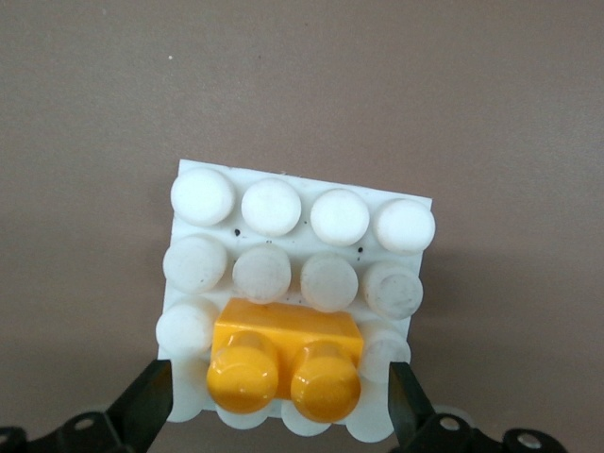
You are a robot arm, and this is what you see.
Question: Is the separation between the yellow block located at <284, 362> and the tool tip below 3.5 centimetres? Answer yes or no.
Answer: Yes.

